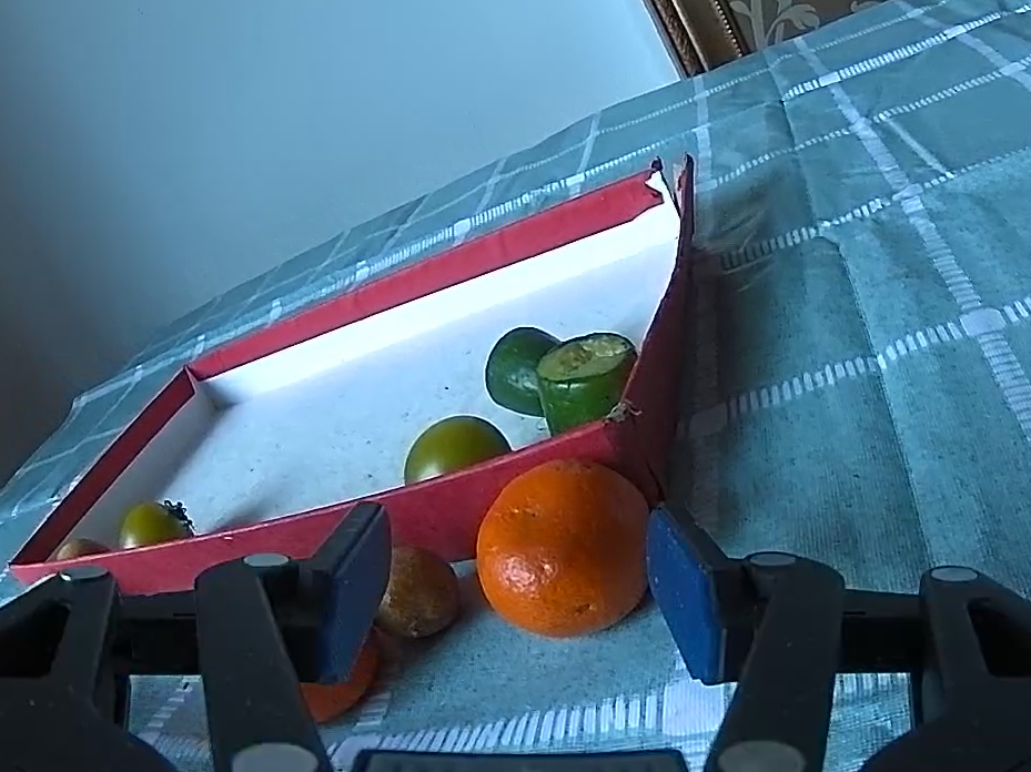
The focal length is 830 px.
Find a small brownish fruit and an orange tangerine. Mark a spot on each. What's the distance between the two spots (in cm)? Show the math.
Small brownish fruit: pixel (417, 591), depth: about 21.7 cm
Orange tangerine: pixel (564, 547), depth: about 18.4 cm
Offset across the image: about 4.4 cm
Depth offset = 21.7 - 18.4 = 3.3 cm
Distance = sqrt(offset across the image^2 + depth offset^2) = sqrt(4.4^2 + 3.3^2) = 5.5 cm
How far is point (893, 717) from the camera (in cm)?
12.9
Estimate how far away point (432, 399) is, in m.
0.360
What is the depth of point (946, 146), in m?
0.327
